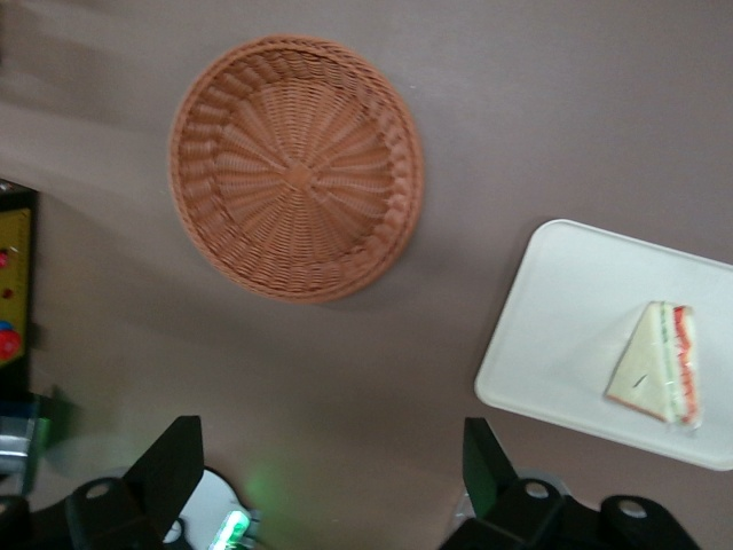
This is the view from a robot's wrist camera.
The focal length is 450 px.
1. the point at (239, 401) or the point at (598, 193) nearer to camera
point at (598, 193)
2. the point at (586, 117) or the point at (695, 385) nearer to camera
point at (586, 117)
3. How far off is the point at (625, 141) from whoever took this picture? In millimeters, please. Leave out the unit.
495
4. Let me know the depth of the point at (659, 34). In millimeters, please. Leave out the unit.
461
